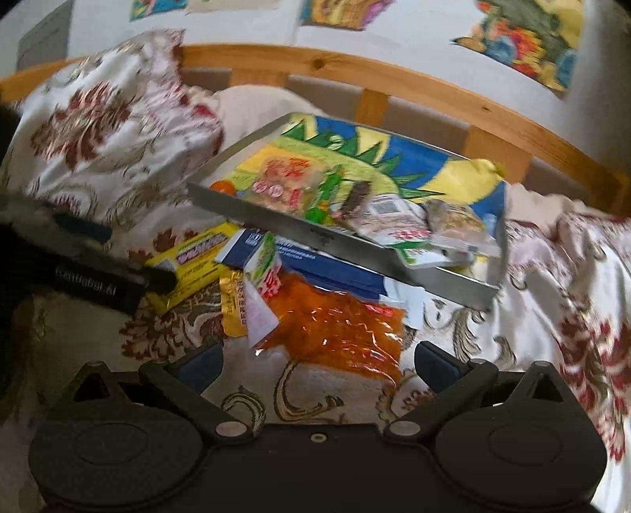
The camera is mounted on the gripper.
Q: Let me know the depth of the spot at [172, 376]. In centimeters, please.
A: The depth is 7.5 centimeters.
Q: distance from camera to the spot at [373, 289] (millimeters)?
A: I'd estimate 231 millimeters.
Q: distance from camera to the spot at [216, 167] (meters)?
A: Around 0.361 meters.
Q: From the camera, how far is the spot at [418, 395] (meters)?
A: Looks like 0.164 meters.
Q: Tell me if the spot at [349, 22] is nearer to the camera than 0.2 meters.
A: No.
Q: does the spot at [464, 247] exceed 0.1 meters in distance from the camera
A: Yes.
